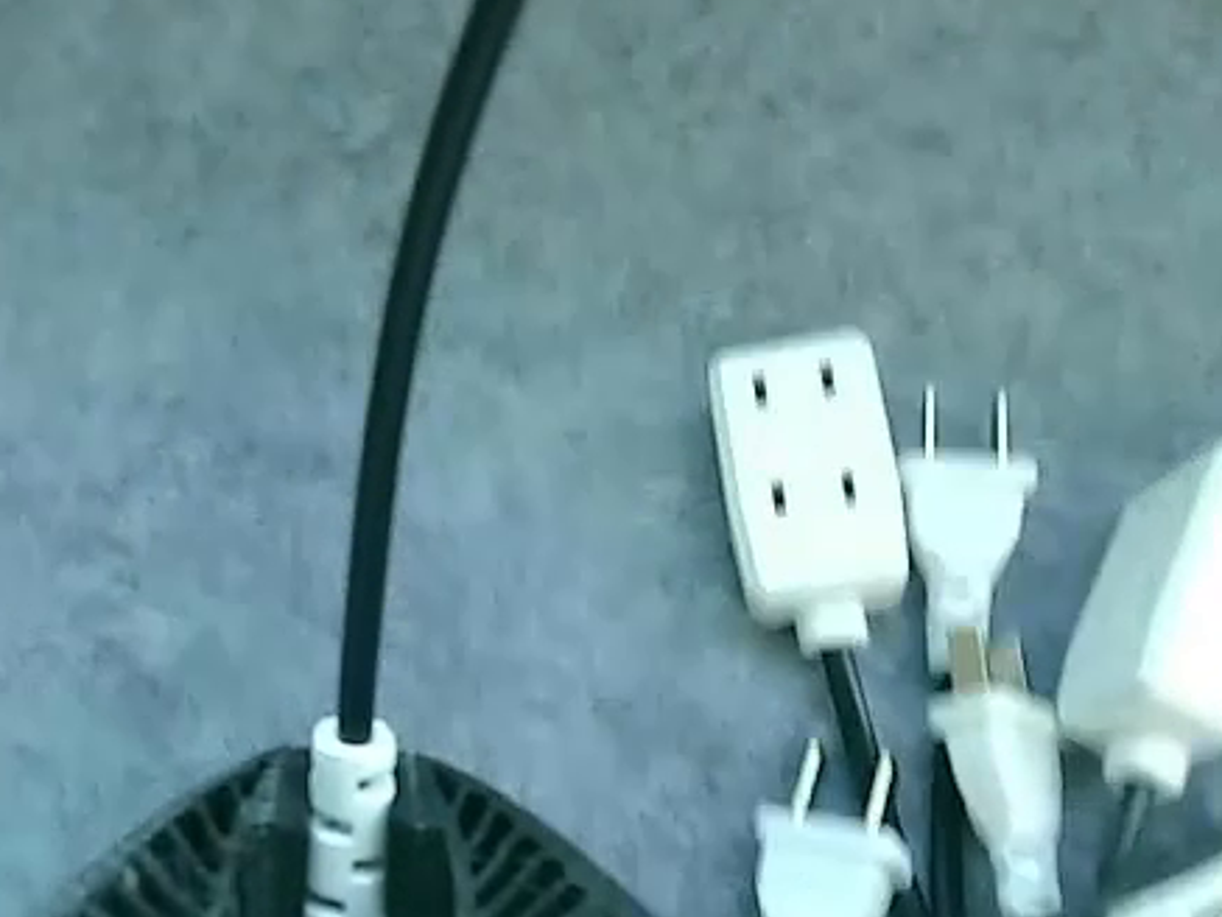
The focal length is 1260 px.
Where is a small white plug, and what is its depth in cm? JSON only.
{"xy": [963, 496], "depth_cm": 22.3}
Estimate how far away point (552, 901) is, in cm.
10.5
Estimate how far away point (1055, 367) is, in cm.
23.9
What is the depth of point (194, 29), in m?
0.317
